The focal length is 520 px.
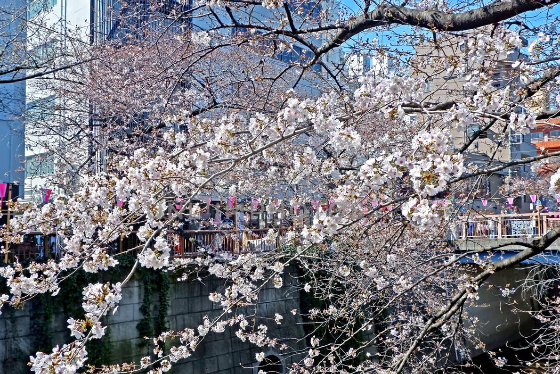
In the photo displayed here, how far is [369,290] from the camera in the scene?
596 centimetres

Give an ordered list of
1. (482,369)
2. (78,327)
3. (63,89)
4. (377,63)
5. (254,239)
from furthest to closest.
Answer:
(482,369)
(63,89)
(254,239)
(377,63)
(78,327)

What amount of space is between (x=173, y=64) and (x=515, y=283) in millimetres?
19312

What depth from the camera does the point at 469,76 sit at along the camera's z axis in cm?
408

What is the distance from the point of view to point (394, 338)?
10.1 metres

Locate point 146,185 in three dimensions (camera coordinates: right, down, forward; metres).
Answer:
(-0.96, -0.01, 3.69)

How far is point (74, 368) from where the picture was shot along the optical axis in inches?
113

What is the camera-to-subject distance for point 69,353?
2872 millimetres

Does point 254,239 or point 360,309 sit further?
point 254,239

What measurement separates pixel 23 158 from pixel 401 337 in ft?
46.9

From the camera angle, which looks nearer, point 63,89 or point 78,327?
point 78,327

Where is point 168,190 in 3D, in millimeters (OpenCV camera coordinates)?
(-916, 31, 4211)

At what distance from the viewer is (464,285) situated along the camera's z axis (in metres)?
4.11

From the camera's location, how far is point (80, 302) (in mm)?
8356

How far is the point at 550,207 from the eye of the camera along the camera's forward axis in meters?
24.8

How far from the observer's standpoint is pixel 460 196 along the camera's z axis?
642 centimetres

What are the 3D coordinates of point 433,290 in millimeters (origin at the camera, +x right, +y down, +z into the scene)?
(3626, 2465, 12404)

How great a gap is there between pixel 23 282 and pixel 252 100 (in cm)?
509

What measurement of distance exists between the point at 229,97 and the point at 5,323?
4.73 metres

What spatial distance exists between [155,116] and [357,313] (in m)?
6.55

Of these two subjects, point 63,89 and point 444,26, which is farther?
point 63,89

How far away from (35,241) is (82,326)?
6.00 m

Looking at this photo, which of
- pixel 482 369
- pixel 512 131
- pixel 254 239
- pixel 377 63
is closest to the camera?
pixel 512 131
